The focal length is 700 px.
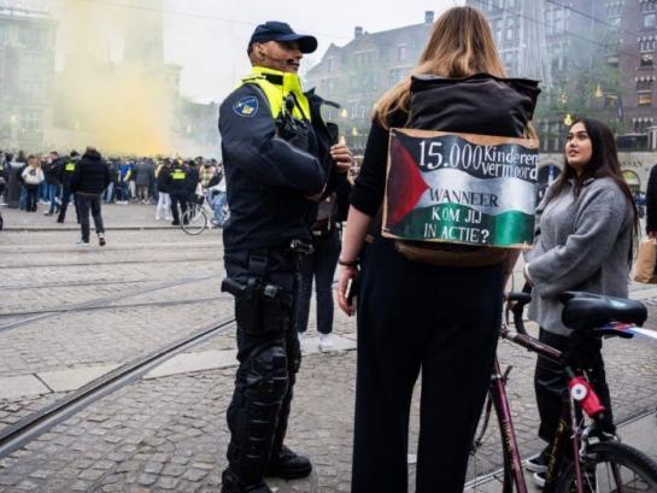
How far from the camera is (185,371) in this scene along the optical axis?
15.9ft

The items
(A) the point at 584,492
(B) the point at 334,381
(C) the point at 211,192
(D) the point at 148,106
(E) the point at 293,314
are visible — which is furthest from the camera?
(D) the point at 148,106

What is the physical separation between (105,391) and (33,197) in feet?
58.8

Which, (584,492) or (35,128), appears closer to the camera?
(584,492)

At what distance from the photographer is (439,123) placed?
2.05m

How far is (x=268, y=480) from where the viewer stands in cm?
327

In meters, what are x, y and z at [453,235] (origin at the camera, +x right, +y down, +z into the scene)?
(0.37, -0.03, 2.05)

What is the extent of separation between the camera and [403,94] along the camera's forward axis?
218 centimetres

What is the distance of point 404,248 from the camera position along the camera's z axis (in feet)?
6.90

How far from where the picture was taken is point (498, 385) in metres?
2.84

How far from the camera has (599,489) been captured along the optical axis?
7.19 ft

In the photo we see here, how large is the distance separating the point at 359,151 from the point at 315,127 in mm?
58344

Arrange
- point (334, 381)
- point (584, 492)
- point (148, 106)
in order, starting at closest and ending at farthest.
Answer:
point (584, 492)
point (334, 381)
point (148, 106)

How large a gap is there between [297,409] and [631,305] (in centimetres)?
237

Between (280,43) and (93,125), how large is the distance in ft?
177

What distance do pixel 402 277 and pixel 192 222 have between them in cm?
1732

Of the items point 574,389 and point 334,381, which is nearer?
point 574,389

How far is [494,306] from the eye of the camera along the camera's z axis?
7.30ft

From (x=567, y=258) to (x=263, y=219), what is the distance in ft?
5.09

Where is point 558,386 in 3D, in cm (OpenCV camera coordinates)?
(110, 67, 336)

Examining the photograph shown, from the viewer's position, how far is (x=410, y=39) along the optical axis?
2678 inches

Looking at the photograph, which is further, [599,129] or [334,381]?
[334,381]

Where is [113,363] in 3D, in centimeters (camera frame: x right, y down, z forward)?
(-152, 83, 499)
